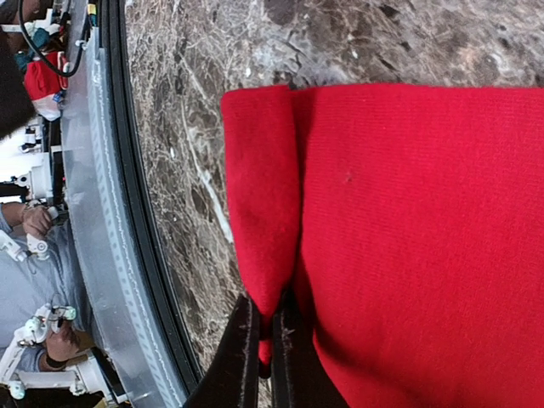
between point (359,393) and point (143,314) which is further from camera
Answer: point (143,314)
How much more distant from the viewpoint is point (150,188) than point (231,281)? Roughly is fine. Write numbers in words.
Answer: five centimetres
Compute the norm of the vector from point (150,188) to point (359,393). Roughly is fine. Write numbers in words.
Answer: fifteen centimetres
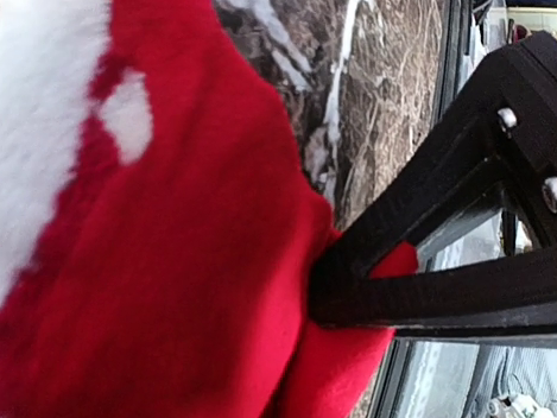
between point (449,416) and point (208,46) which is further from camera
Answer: point (449,416)
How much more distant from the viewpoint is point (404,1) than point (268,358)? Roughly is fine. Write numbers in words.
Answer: seven centimetres
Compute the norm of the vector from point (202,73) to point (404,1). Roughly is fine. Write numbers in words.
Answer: thirteen centimetres
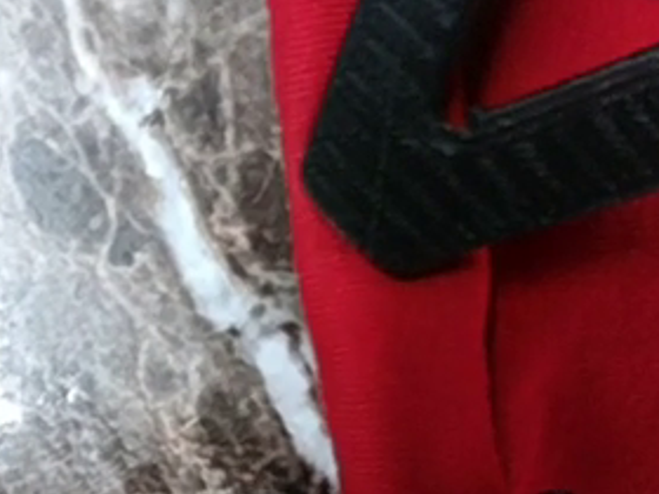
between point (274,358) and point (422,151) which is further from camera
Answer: point (274,358)
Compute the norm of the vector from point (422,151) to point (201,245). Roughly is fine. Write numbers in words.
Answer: three centimetres
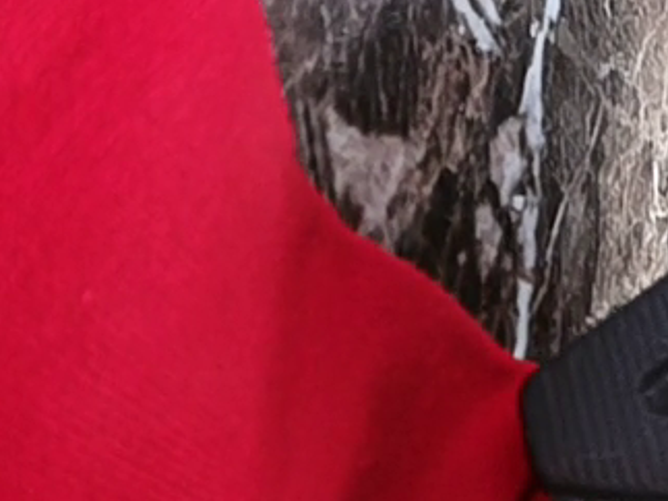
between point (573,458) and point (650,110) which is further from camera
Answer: point (650,110)
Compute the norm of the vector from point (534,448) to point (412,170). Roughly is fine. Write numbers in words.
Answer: four centimetres
